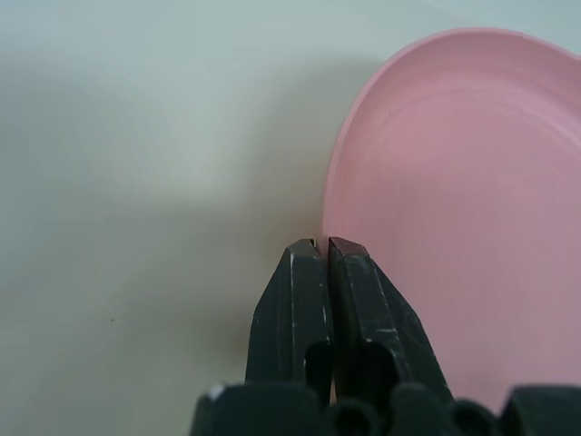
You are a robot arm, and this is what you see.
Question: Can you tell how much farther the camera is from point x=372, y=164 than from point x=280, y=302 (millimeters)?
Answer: Roughly 62 millimeters.

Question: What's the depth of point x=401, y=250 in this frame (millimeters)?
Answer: Roughly 125 millimeters.

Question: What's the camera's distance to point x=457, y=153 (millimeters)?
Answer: Roughly 150 millimeters.

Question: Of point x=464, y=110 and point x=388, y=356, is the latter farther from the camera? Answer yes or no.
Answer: No.

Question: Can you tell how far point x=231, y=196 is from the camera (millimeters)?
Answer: Roughly 131 millimeters.

